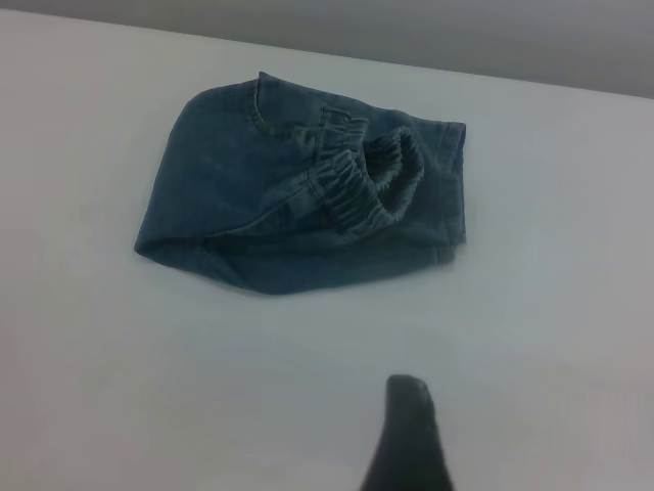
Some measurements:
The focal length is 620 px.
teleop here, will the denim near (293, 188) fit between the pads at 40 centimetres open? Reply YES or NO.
YES
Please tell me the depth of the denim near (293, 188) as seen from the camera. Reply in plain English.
56.3 centimetres, roughly.
